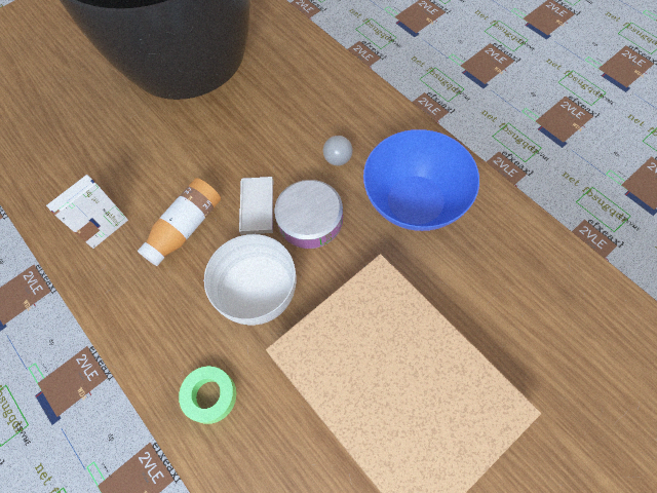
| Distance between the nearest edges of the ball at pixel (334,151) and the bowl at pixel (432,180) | 45 millimetres |
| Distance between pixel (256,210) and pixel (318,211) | 94 millimetres |
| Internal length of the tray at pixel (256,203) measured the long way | 76 millimetres |
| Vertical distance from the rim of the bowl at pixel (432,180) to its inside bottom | 56 millimetres |
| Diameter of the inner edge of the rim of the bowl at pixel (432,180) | 134 millimetres |
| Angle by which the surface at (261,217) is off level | 0° |
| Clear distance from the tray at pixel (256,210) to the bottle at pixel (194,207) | 25 millimetres |
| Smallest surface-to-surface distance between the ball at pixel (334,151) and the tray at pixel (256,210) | 74 millimetres |
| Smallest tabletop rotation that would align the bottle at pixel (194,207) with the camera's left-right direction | 56° |
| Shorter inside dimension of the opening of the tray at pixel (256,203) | 39 millimetres |
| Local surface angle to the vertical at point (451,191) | 39° |
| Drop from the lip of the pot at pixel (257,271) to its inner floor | 46 millimetres |
